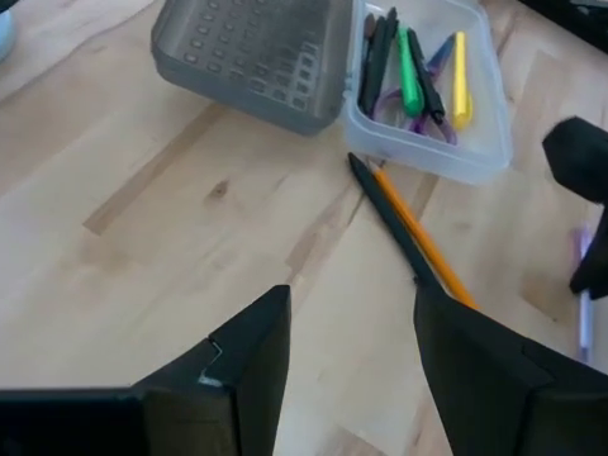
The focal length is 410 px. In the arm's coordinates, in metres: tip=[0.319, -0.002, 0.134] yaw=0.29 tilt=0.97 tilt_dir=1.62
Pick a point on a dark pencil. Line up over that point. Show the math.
Dark pencil: pixel (385, 210)
Where the gripper would land: (254, 399)
Error right in the image ≈ 0.080 m
Error up in the image ≈ 0.129 m
Image right, in the arm's axes = (cos(yaw), sin(yaw)) = (cos(0.29), sin(0.29)) = (0.958, 0.286)
Image up, in the arm's axes = (-sin(yaw), cos(yaw)) = (-0.286, 0.958)
Move = error right * image right + error up * image up = 0.080 * (0.958, 0.286) + 0.129 * (-0.286, 0.958) = (0.040, 0.146) m
New position = tip + move = (0.319, -0.002) + (0.040, 0.146) = (0.359, 0.144) m
Distance to move = sqrt(0.040^2 + 0.146^2) = 0.151 m
Already lined up (within 0.02 m)? 0.151 >= 0.02, so no
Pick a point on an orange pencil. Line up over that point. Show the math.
Orange pencil: pixel (422, 234)
Where the gripper would land: (254, 399)
Error right in the image ≈ 0.110 m
Error up in the image ≈ 0.115 m
Image right, in the arm's axes = (cos(yaw), sin(yaw)) = (cos(0.29), sin(0.29)) = (0.958, 0.286)
Image up, in the arm's axes = (-sin(yaw), cos(yaw)) = (-0.286, 0.958)
Move = error right * image right + error up * image up = 0.110 * (0.958, 0.286) + 0.115 * (-0.286, 0.958) = (0.072, 0.142) m
New position = tip + move = (0.319, -0.002) + (0.072, 0.142) = (0.391, 0.140) m
Distance to move = sqrt(0.072^2 + 0.142^2) = 0.159 m
Already lined up (within 0.02 m)? 0.159 >= 0.02, so no
